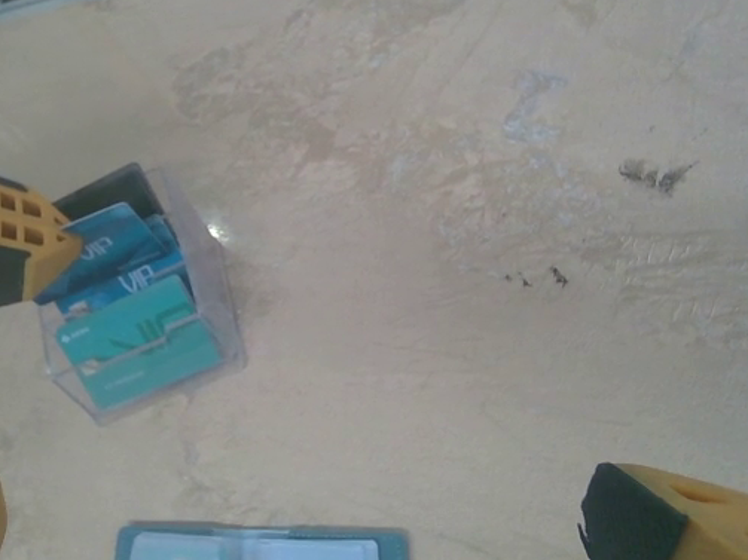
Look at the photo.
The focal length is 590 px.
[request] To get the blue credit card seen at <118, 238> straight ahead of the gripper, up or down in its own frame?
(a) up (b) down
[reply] (b) down
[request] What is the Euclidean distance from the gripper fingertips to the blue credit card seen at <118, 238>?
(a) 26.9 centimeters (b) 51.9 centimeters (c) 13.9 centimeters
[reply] (a) 26.9 centimeters
